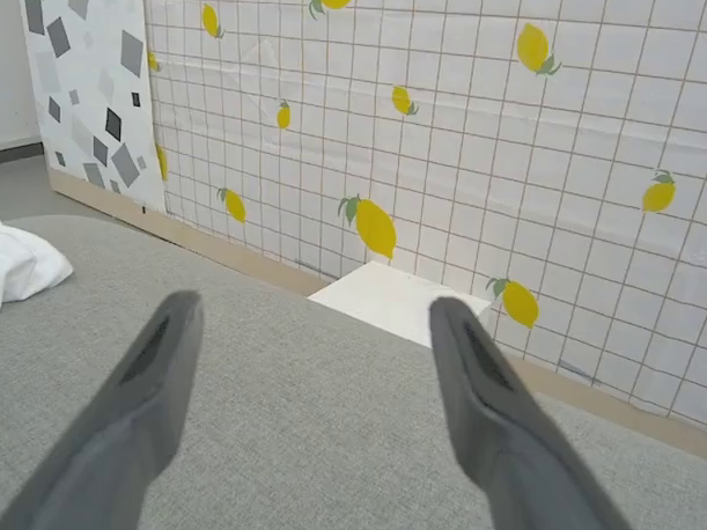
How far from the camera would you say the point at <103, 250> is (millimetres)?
471 millimetres.
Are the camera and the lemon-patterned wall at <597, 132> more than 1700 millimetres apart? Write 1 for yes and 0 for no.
0
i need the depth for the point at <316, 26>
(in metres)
Roughly 0.882 metres.
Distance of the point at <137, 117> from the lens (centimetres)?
That's 121.4 centimetres.
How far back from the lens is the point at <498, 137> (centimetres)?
The depth is 78.1 centimetres.
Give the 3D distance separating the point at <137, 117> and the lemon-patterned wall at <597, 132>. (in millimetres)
That's roughly 938 millimetres.
